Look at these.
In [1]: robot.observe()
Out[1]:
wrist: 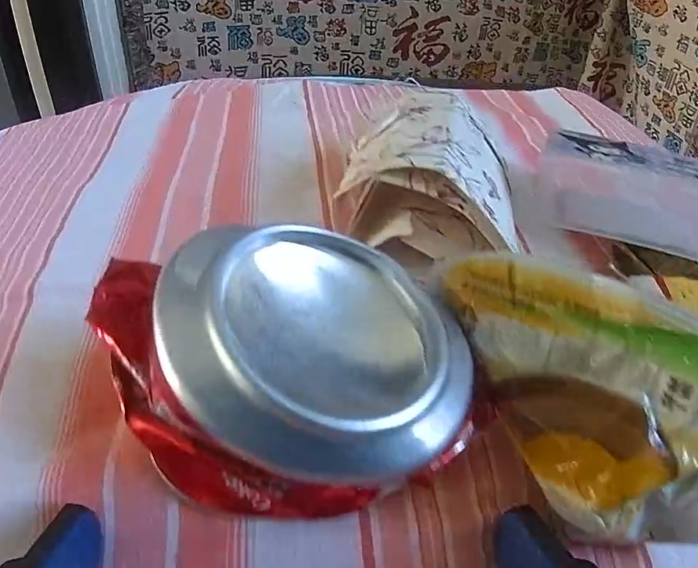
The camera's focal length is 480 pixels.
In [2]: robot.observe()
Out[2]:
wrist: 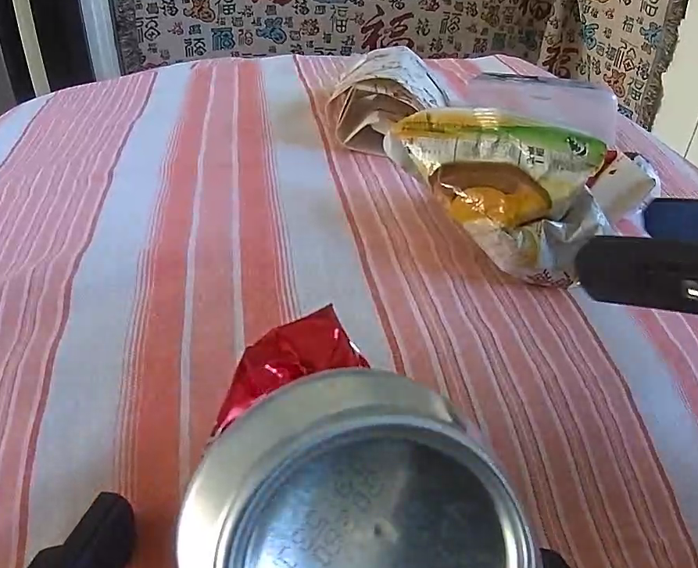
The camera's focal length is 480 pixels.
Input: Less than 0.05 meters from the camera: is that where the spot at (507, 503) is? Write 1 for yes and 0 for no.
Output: 0
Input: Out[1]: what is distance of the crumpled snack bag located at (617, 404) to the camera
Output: roughly 0.081 meters
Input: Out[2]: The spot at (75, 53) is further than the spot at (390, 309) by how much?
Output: roughly 0.556 meters
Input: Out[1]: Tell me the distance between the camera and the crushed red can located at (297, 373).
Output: roughly 0.077 meters
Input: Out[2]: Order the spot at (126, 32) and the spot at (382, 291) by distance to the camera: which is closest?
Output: the spot at (382, 291)
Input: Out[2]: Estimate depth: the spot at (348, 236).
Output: roughly 0.184 meters
